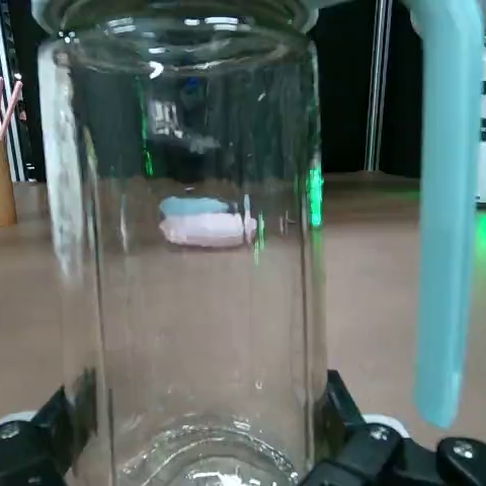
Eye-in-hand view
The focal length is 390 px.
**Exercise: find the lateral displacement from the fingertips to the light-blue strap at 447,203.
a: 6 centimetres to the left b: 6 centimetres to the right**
b

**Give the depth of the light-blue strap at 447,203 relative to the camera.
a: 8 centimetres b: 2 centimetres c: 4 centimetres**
a

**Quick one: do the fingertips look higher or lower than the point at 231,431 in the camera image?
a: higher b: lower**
a

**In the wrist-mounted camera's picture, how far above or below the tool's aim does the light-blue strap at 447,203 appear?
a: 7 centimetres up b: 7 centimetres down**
a

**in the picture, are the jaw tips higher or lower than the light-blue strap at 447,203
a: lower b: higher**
a

